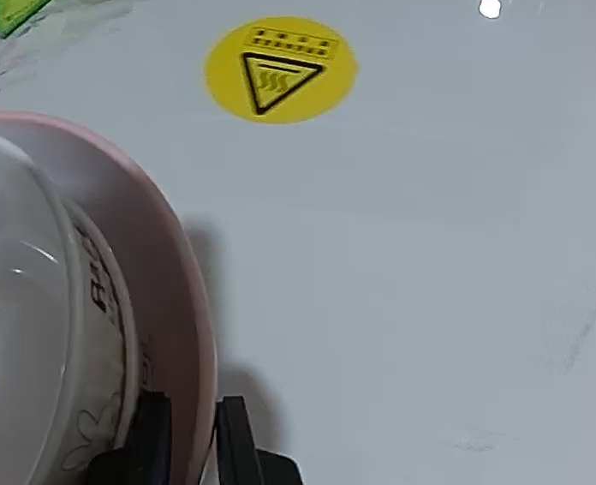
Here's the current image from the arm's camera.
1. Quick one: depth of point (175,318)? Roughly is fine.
That's 13 cm.
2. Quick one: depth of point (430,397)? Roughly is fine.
That's 24 cm.
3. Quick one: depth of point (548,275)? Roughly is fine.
That's 26 cm.
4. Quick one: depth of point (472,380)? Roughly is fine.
That's 24 cm.
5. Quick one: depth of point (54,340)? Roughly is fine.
That's 14 cm.
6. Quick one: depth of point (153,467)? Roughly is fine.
That's 9 cm.
